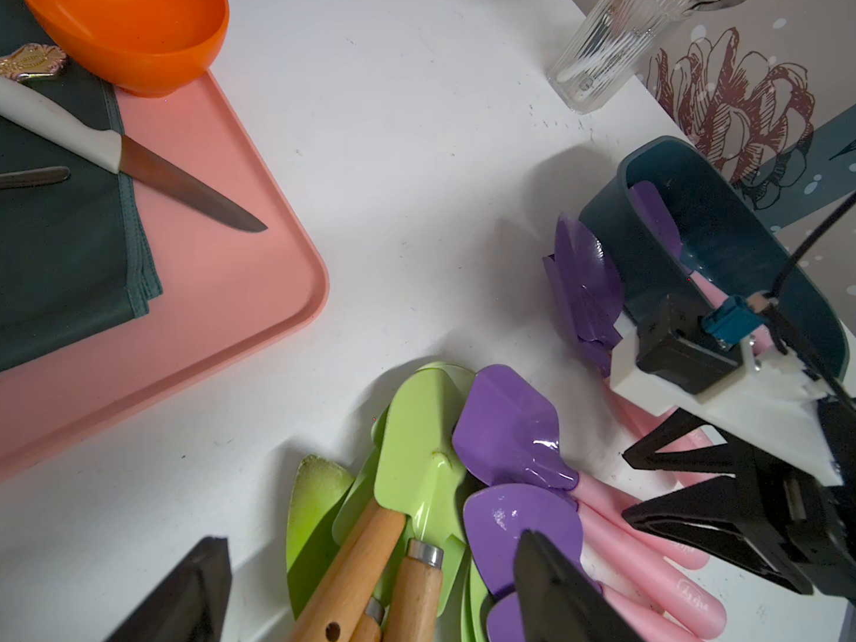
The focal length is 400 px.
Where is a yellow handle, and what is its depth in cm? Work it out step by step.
Position in the image: (336, 606)
Opposite edges: (320, 582), (366, 604)
Apparent span = √((366 - 320)² + (604 - 582)²) = 51 px
Real span ≈ 2.2 cm
Depth = focal length · real span / apparent span = 400 · 2.2 / 51 = 17.3 cm
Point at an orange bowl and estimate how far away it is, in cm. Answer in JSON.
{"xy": [140, 33], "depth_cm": 27.3}
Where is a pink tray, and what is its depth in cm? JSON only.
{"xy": [246, 286], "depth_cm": 25.2}
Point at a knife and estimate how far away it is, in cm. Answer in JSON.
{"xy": [19, 103], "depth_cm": 22.6}
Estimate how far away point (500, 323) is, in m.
0.314
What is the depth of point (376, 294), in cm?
28.5
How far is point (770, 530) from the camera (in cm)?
17.3
